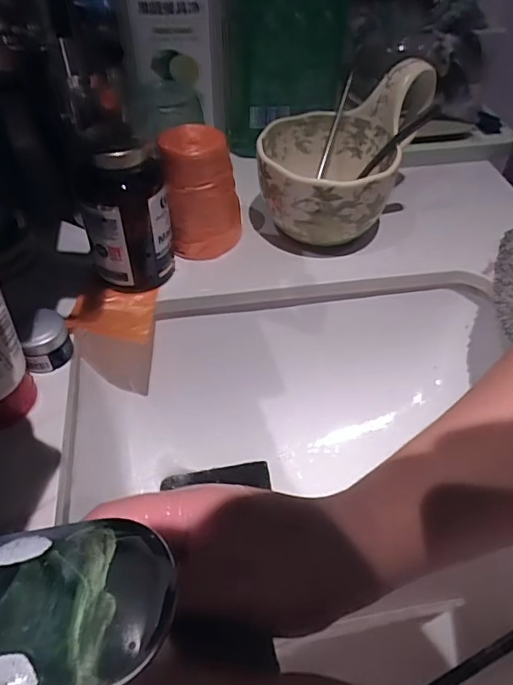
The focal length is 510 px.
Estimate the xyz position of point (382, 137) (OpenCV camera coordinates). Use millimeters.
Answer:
(106, -172, 423)

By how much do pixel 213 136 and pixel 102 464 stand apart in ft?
0.920

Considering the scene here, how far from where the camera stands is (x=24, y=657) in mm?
131

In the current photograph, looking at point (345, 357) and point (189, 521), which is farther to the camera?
point (345, 357)

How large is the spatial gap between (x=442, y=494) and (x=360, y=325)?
211 mm

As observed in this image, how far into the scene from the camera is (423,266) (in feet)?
1.400

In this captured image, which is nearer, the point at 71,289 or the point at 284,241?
the point at 71,289

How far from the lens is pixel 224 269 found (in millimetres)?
417

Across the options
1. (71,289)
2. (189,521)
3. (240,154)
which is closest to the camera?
(189,521)

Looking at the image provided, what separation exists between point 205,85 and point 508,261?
31.3cm

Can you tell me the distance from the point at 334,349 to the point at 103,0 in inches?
15.32

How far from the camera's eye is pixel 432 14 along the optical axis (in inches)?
18.73

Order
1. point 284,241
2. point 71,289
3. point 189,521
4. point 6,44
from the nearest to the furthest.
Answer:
point 189,521 < point 6,44 < point 71,289 < point 284,241

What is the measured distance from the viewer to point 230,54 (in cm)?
45.2

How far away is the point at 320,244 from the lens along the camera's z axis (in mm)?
426

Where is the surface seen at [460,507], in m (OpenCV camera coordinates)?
(0.101, 0.082, 0.253)

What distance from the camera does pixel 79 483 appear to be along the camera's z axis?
1.385ft

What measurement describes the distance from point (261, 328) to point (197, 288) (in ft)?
0.221

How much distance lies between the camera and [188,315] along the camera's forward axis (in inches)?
16.24

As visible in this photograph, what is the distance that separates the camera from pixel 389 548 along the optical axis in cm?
24.7

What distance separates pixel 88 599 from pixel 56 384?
0.222 meters

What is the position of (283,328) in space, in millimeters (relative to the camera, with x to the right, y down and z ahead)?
(23, -12, 434)

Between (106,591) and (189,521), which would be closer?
(106,591)
